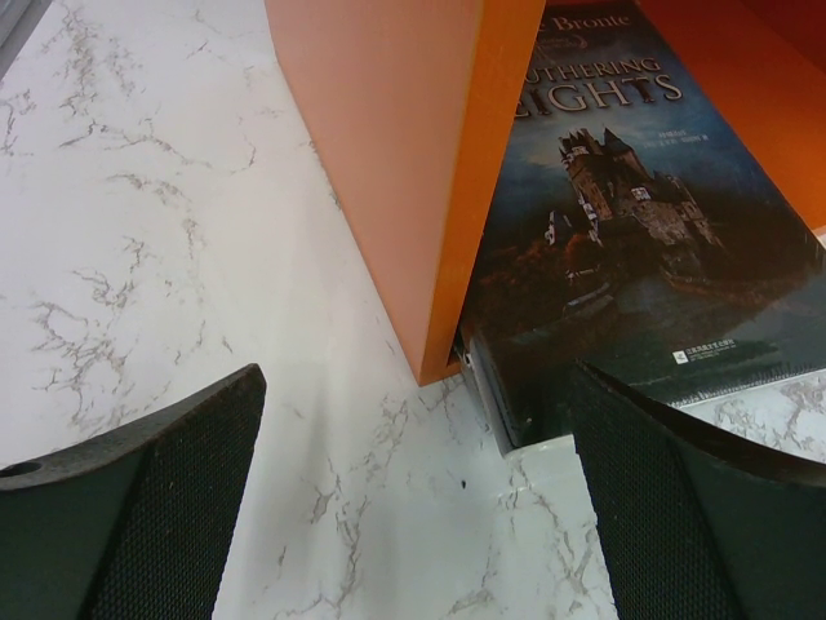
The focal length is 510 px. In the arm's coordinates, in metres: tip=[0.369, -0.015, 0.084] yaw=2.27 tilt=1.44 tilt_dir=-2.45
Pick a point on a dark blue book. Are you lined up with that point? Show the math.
Dark blue book: pixel (643, 252)
Spot straight below the gripper: (408, 448)
Error right in the image ≈ 0.087 m
Error up in the image ≈ 0.055 m
Image right, in the arm's axes = (cos(yaw), sin(yaw)) = (cos(2.27), sin(2.27)) = (-0.644, 0.765)
Image up, in the arm's axes = (-sin(yaw), cos(yaw)) = (-0.765, -0.644)
Move = error right × image right + error up × image up = 0.087 × (-0.644, 0.765) + 0.055 × (-0.765, -0.644) = (-0.098, 0.031) m
New position = tip + move = (0.369, -0.015) + (-0.098, 0.031) = (0.271, 0.016) m
Length of the move = √((-0.098)² + 0.031²) = 0.103 m
Lined up (within 0.02 m)? 0.103 ≥ 0.02, so no
